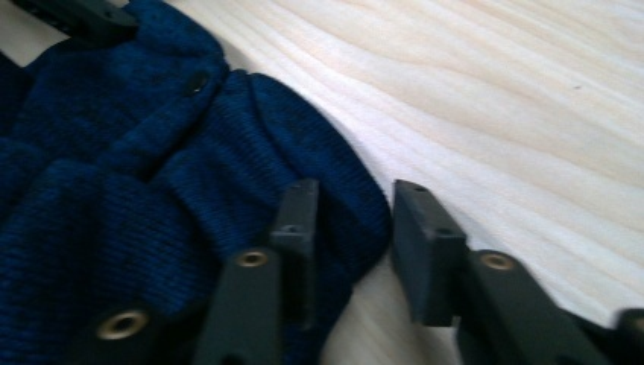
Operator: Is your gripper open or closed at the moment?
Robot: My gripper is open, with a gap between its fingers.
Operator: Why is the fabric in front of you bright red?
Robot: It isn't red; it's dark blue.
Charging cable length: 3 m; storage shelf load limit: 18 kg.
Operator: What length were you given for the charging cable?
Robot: 3 m
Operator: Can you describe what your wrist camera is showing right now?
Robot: A dark blue piece of fabric with a small dark button lies bunched up on a pale surface with wood grain. My black gripper fingers reach in from the bottom of the view, near the edge of the fabric. Another dark object is partly visible at the top left corner.
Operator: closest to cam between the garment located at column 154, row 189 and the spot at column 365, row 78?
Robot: the garment located at column 154, row 189
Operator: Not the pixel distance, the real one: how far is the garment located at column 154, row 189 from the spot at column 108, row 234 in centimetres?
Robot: 1.8cm
